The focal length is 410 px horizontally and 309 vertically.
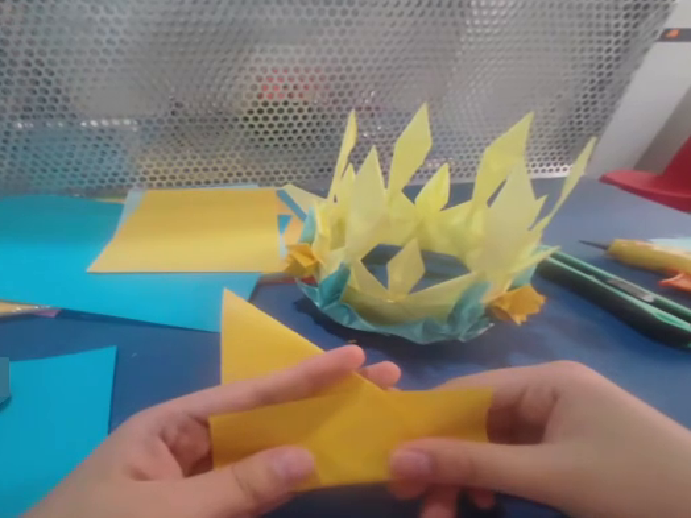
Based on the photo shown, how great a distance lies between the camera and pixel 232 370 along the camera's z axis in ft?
0.500

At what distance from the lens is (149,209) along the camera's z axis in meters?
0.405

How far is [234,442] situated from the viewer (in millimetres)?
133

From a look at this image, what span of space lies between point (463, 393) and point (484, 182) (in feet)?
0.693

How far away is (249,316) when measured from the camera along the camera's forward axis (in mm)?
164

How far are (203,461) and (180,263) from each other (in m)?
0.223

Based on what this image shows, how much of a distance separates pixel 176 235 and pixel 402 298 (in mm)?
223

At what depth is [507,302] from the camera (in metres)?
0.264

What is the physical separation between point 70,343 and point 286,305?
0.144m

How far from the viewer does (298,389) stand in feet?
0.451

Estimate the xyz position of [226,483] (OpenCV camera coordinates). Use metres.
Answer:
(-0.037, 0.091, 0.115)

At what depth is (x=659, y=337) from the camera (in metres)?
0.289

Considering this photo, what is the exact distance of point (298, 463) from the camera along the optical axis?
0.426 feet

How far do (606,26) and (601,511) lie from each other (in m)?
0.611

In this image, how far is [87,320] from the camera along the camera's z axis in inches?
10.06

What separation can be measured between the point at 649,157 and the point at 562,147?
2517 millimetres

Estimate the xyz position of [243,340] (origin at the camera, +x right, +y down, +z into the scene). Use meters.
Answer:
(-0.041, 0.043, 0.157)

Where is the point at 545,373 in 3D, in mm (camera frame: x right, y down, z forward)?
(73, 58, 163)
